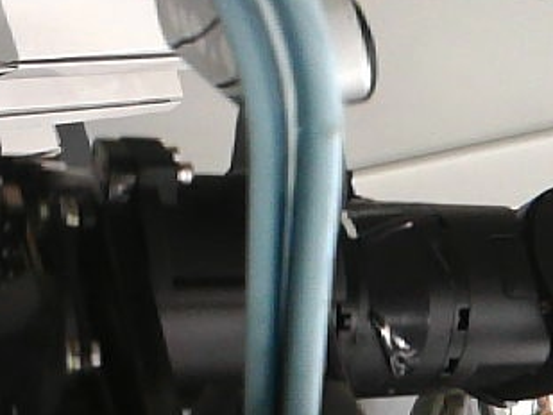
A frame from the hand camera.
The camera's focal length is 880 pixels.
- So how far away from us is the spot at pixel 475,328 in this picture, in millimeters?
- roughly 253 millimeters
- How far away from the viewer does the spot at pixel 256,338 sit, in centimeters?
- roughly 10.0 centimeters
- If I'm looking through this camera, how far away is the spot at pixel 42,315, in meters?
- roughly 0.176 meters
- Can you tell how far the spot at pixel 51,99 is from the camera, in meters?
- roughly 1.064 meters
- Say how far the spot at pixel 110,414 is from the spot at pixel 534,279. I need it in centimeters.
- roughly 13.3 centimeters
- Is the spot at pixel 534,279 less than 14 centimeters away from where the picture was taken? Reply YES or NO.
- NO
